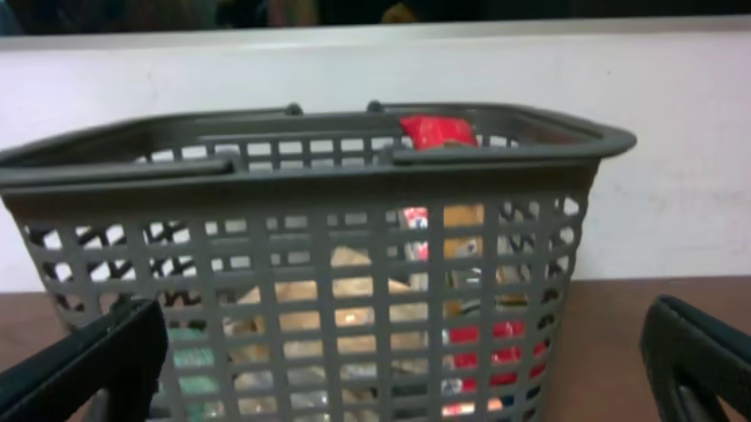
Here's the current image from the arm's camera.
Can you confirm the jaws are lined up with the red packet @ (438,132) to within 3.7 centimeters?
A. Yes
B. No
B.
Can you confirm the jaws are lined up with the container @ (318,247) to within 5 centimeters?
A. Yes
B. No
B.
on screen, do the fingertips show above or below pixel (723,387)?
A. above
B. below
A.
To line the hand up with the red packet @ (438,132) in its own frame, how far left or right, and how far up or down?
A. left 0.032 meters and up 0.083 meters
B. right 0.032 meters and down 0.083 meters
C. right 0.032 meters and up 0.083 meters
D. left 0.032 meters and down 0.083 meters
B.
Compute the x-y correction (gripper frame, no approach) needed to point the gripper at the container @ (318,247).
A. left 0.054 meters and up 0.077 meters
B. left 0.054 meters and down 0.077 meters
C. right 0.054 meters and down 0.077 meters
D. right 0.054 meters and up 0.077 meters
B.
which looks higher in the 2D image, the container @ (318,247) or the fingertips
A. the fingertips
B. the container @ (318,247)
B.
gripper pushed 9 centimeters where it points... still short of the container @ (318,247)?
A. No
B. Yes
B.
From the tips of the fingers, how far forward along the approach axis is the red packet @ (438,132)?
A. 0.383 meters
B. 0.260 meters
A.
